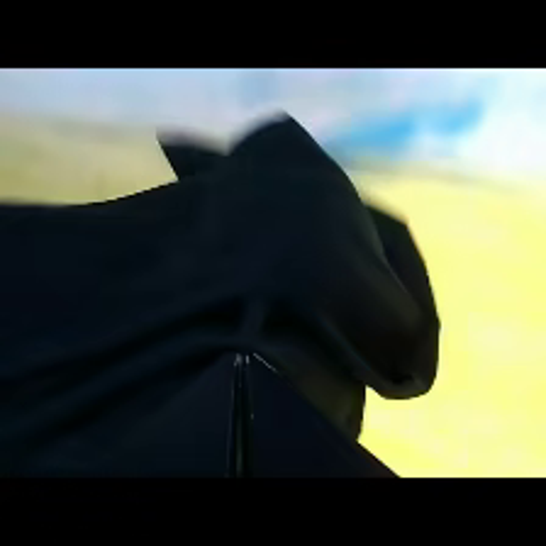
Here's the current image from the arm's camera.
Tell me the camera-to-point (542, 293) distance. Approximately 29.2 cm
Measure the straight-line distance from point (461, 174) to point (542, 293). Approximately 8.3 cm
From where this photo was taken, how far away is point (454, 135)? Approximately 33.2 cm
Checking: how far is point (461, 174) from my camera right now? Approximately 32.6 cm
